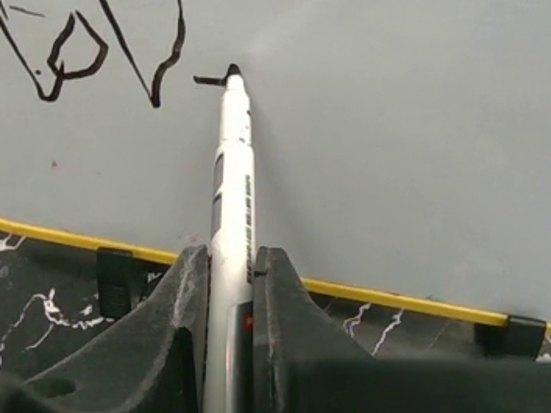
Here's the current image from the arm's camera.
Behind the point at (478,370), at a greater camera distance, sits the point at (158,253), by 0.221 meters.
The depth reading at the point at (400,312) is 0.270 meters.
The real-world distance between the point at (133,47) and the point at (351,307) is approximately 0.136 meters.
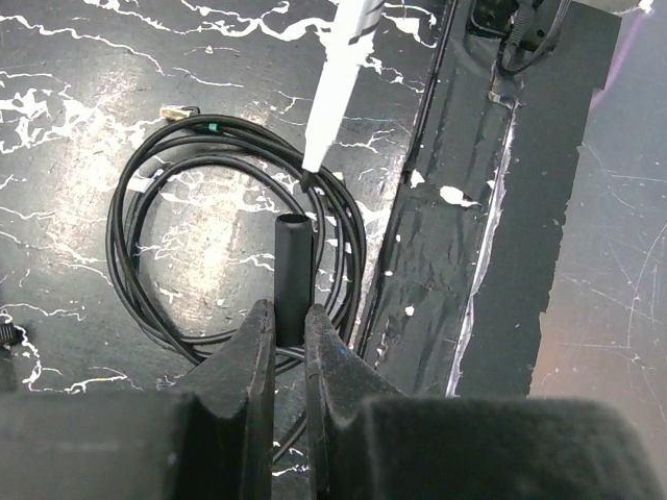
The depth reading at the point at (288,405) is 0.304 meters.
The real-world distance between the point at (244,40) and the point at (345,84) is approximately 0.262 meters.
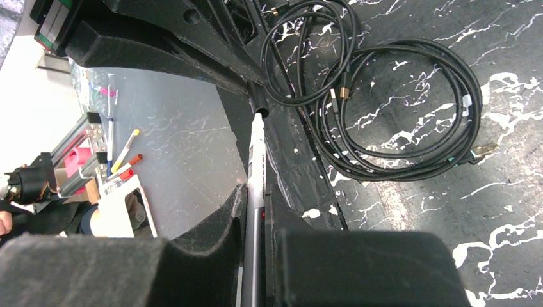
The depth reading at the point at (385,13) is 0.321 meters.
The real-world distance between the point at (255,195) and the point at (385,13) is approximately 0.298 meters.
